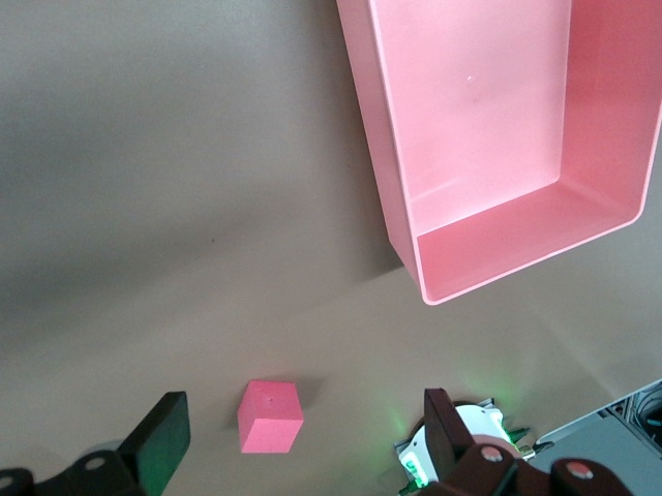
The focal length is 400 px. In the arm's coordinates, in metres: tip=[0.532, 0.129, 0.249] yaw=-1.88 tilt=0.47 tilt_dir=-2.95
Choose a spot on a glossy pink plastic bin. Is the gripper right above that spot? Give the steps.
Glossy pink plastic bin: at (511, 111)
Where the gripper would land: (254, 184)
Gap right in the picture ~ 0.268 m
Gap up in the picture ~ 0.052 m
Picture right, in the arm's axes = (cos(yaw), sin(yaw)) = (cos(-1.88), sin(-1.88)) = (-0.304, -0.953)
Picture up, in the arm's axes = (-sin(yaw), cos(yaw)) = (0.953, -0.304)
Move = gap right * picture right + gap up * picture up = 0.268 * (-0.304, -0.953) + 0.052 * (0.953, -0.304) = (-0.032, -0.271) m
Goal = tip + move = (0.532, 0.129) + (-0.032, -0.271) = (0.500, -0.142) m
Distance to move = sqrt((-0.032)**2 + (-0.271)**2) = 0.273 m
Lined up (within 0.02 m)? 0.273 >= 0.02, so no
